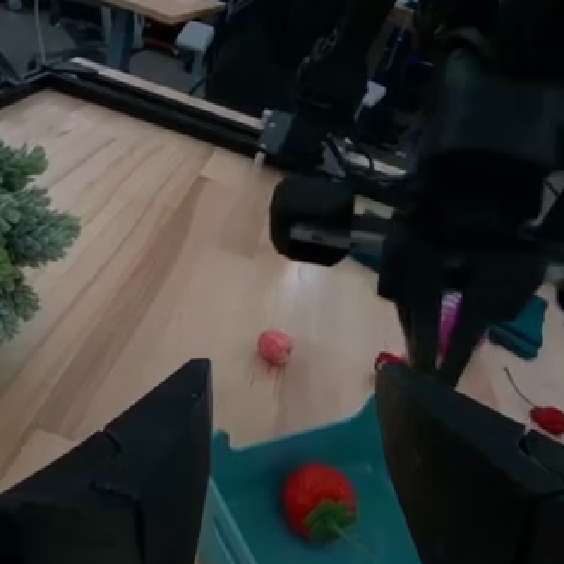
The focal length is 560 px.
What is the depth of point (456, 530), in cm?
7.5
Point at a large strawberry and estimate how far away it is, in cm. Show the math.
Location: (318, 492)
Endpoints: (319, 465), (319, 540)
Size in pixels = 540 - 465 = 75 px
True size ≈ 3.9 cm
Depth = focal length × true size / size in pixels = 560 × 3.9 / 75 = 29.1 cm
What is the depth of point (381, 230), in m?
0.272
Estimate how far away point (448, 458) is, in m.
0.077
